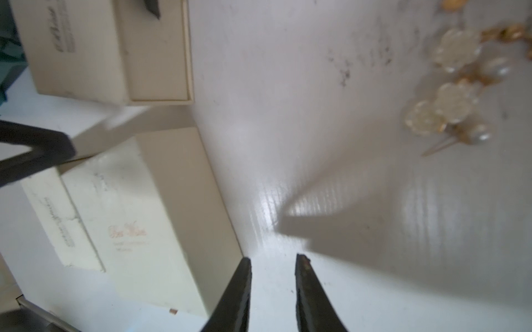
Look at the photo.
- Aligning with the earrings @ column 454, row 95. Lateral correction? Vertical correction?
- right: 6 cm and up: 8 cm
